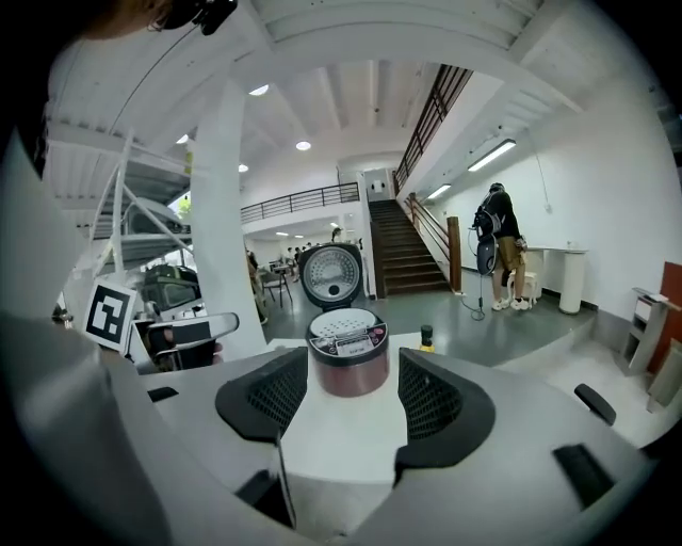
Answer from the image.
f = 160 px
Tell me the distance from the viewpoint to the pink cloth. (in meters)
No pink cloth visible.
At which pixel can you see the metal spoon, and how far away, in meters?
Not in this picture.
Do you think the spot at column 435, row 279 or the cooker is closer to the camera?
The cooker.
Depth reading at the spot at column 391, row 260, in meters?
3.37 m.
